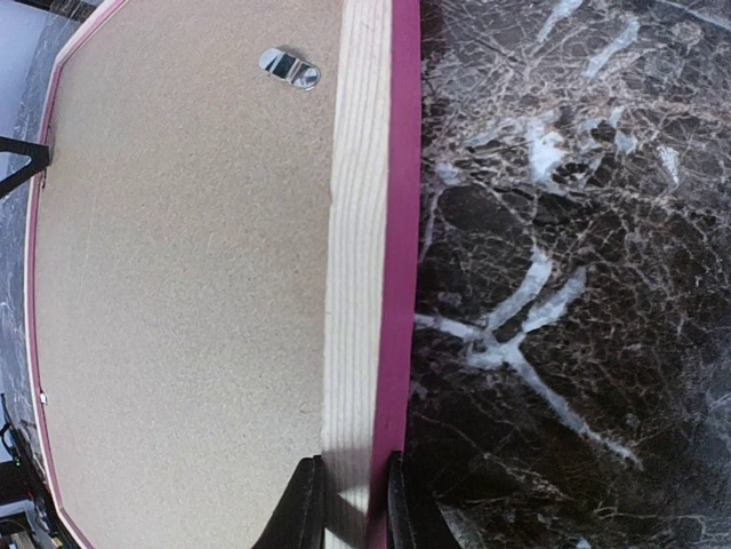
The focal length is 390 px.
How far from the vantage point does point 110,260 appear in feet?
0.552

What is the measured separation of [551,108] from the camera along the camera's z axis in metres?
0.080

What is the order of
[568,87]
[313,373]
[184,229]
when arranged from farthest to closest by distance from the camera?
[184,229] → [313,373] → [568,87]

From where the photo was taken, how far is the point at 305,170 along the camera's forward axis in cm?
10.8

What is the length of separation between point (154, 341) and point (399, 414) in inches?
4.30

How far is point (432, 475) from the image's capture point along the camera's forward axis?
3.74 inches

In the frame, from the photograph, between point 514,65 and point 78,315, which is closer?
point 514,65

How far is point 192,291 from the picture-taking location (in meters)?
0.132

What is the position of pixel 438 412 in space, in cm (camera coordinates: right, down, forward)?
(2.1, 3.5, 9.5)

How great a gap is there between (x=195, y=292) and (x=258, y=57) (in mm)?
86

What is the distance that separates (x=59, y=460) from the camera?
0.241 m

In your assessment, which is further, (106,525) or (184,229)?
(106,525)

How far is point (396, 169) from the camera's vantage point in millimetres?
86

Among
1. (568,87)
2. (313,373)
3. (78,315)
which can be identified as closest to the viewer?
(568,87)

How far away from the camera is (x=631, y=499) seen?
68 mm

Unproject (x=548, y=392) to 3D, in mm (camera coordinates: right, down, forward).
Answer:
(45, 27, 81)

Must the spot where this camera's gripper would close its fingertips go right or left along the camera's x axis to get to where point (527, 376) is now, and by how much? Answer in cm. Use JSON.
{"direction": "right", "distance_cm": 4.0}

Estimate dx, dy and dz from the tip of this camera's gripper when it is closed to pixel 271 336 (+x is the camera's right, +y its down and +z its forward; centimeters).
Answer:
(-2.5, -3.4, 2.0)

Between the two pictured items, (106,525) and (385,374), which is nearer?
(385,374)

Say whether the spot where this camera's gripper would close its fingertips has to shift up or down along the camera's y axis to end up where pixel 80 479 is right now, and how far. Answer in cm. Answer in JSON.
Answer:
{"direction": "down", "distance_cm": 10.2}

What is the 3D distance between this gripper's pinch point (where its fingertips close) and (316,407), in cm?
2.2

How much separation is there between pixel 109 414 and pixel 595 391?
0.723ft

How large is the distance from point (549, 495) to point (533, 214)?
0.069 metres

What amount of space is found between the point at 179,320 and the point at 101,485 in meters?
0.167

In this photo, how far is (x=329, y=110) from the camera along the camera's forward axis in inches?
4.11

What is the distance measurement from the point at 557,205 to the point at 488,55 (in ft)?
0.142

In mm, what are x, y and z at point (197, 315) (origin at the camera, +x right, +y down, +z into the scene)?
(-56, 14, 131)
